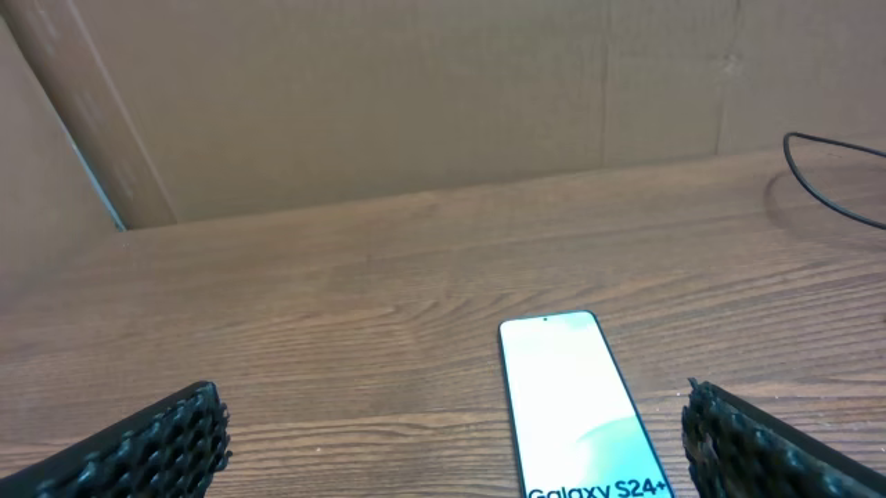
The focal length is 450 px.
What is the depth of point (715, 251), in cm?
40.6
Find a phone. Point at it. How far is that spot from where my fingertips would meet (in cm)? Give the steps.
Where the fingertips would meet: at (439, 409), depth: about 9.5 cm
Phone: at (586, 451), depth: about 25.1 cm
Forward = object depth - fingertip depth = 25.1 - 9.5 = 15.6 cm
Right of the fingertips: about 8.1 cm
Down from the fingertips: about 7.9 cm
Straight-line distance = sqrt(forward^2 + right^2 + down^2) = sqrt(15.6^2 + 8.1^2 + 7.9^2) = 19.3 cm
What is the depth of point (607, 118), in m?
0.569
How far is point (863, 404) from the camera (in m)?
0.258
